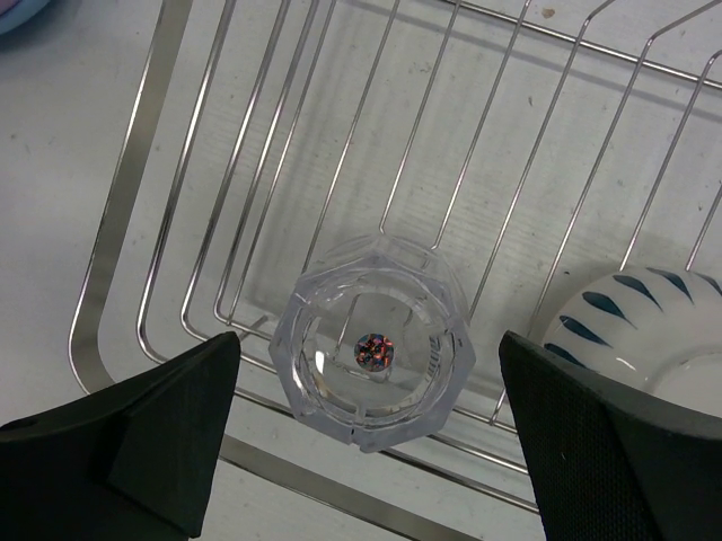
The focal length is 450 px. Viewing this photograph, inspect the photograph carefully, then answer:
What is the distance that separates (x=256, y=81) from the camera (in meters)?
0.252

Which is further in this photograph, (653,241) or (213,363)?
(653,241)

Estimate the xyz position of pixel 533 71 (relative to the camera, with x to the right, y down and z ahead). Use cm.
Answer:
(8.9, -11.2, 23.9)

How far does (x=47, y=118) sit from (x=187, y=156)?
99 mm

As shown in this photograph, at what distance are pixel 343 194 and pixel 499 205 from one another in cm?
8.8

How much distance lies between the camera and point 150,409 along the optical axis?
89 mm

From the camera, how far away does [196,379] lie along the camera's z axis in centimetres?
11.2

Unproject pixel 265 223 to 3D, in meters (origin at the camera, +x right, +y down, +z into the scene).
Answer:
(-0.061, -0.031, 0.260)

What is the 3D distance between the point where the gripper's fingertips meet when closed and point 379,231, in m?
0.113

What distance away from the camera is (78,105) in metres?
0.266

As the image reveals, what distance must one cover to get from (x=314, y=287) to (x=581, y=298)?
13.6cm

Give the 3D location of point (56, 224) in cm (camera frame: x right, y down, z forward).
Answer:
(-19.5, -3.3, 27.3)

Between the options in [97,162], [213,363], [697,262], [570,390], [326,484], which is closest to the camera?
[570,390]

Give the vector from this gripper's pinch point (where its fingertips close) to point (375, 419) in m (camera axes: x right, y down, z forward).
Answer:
(0.003, 0.031, 0.001)

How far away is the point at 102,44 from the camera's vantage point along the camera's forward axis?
0.859 ft

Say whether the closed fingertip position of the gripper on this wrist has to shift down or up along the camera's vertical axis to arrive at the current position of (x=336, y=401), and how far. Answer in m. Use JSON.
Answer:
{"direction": "down", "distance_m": 0.024}

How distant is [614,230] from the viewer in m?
0.241

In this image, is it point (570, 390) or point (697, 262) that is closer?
point (570, 390)

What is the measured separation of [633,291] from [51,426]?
203mm

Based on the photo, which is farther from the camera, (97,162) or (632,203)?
(97,162)

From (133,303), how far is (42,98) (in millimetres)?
137

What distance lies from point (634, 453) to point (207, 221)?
24.5 cm

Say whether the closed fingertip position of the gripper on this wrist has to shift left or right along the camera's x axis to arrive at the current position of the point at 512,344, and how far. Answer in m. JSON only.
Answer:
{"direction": "right", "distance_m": 0.045}

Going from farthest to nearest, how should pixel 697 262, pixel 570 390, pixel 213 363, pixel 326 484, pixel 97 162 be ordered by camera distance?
pixel 97 162
pixel 697 262
pixel 326 484
pixel 213 363
pixel 570 390

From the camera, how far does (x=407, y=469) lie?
0.262 metres

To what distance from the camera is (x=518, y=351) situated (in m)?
0.129

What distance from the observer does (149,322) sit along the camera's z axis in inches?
10.69
